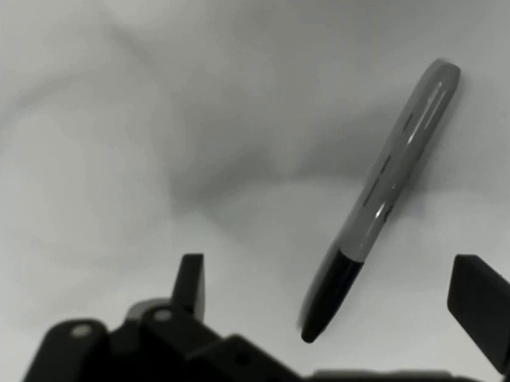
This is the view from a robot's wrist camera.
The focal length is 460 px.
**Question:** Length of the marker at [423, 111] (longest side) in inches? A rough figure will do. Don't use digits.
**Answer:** five inches

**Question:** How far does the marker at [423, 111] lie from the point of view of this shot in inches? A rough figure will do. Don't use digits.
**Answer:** seven inches

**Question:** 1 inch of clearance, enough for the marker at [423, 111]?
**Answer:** yes

